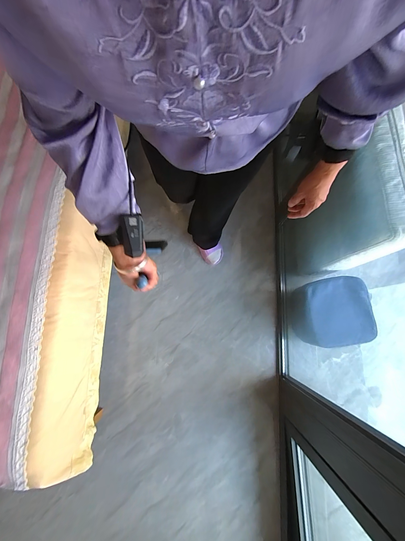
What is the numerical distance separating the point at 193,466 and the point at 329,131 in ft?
4.32

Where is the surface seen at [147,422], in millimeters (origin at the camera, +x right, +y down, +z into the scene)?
(-257, 713, 1102)

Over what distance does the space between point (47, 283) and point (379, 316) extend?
4.652 feet

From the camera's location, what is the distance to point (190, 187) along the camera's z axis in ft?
2.70

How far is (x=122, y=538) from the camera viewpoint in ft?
3.29

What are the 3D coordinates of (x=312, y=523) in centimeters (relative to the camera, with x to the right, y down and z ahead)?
(43.1, 98.5, 91.4)

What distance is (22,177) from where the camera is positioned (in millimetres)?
790

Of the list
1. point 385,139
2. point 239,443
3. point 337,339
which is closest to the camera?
point 385,139

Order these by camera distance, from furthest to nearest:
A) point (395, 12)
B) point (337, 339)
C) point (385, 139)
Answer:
point (337, 339) > point (385, 139) > point (395, 12)

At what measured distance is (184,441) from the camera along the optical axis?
1.07 metres

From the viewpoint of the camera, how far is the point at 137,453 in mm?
1065

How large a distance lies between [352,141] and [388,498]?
2.257 ft

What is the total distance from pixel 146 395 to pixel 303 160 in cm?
140.8

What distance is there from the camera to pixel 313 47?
17.3 cm

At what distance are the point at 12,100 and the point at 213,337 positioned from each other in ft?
4.09

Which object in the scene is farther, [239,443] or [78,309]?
[239,443]

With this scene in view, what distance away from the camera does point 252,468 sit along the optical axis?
104.5 cm

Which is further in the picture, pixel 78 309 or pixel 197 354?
pixel 197 354

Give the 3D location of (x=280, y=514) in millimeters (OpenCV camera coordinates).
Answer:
(327, 1024, 985)

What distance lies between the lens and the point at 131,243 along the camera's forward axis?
0.38 meters

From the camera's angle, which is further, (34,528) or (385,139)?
(34,528)

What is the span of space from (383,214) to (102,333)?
1049 millimetres

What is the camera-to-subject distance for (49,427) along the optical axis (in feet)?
2.25
